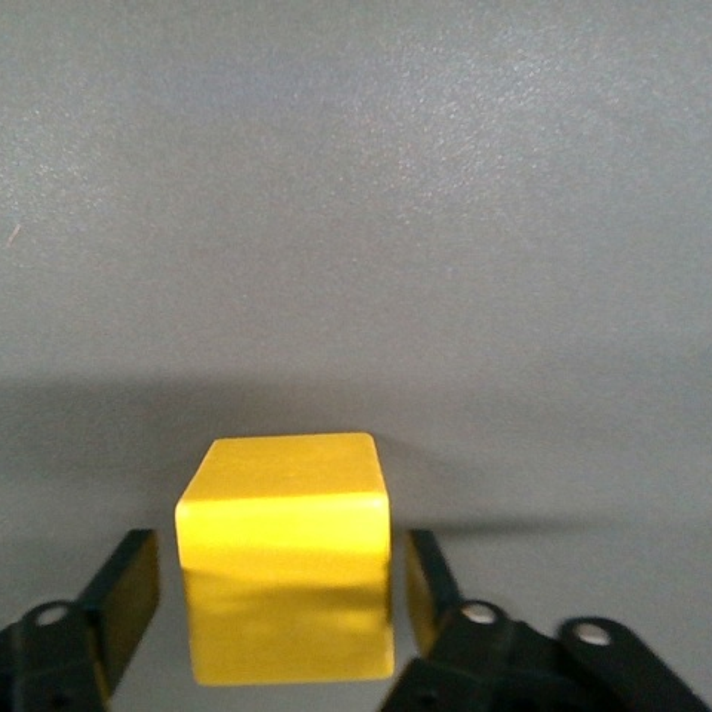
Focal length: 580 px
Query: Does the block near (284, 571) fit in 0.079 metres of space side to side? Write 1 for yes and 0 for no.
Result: 1
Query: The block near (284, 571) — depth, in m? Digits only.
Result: 0.13
